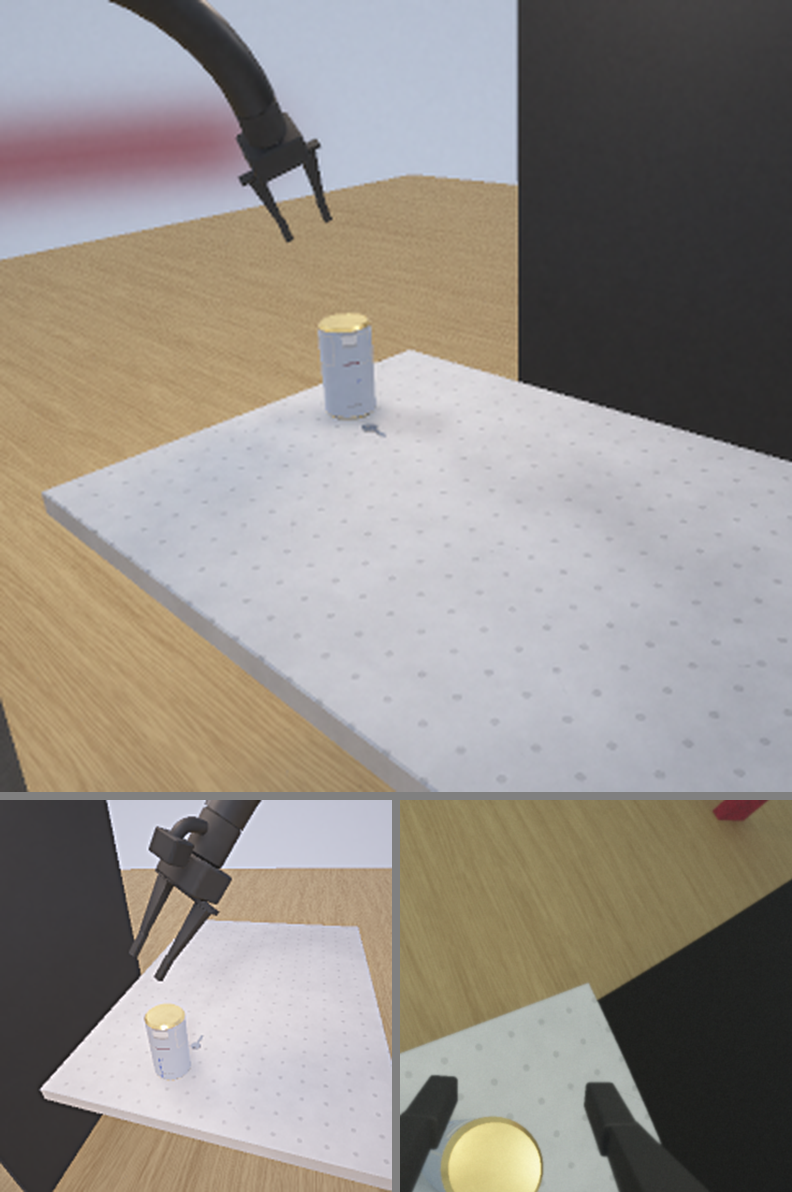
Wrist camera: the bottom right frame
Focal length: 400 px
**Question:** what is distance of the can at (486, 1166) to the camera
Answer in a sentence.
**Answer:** The can at (486, 1166) is at a depth of 217 millimetres.

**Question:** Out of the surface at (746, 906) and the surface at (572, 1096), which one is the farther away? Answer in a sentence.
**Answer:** As for the surface at (746, 906) and the surface at (572, 1096), the farther away is the surface at (746, 906).

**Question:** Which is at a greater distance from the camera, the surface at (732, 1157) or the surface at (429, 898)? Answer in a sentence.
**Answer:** Of the surface at (732, 1157) and the surface at (429, 898), the more remote from the camera is the surface at (429, 898).

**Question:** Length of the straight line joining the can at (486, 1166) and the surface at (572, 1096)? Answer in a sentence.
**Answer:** distance from the can at (486, 1166) to the surface at (572, 1096) is roughly 183 millimetres

